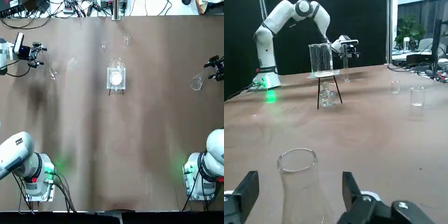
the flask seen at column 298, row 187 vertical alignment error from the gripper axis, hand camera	0.024 meters down
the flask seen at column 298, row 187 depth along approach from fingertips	0.026 meters
